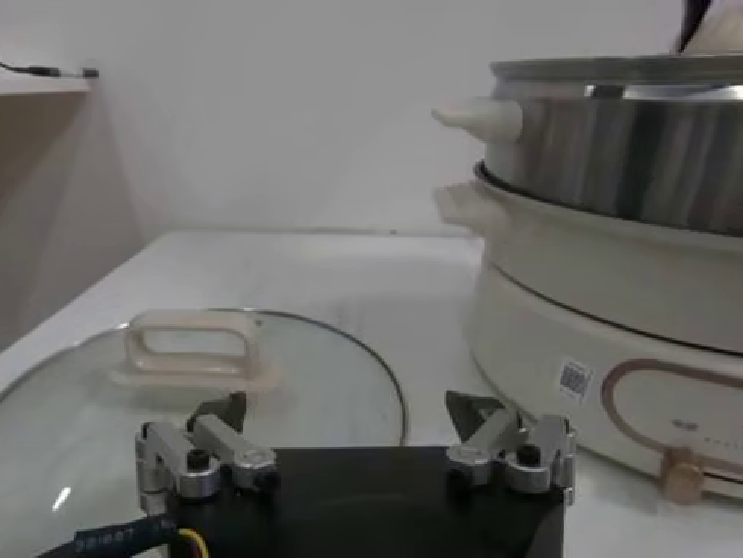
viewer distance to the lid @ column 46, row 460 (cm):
29.8
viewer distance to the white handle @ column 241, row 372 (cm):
32.8
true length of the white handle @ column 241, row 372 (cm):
9.5
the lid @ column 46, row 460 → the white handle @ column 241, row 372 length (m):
0.127
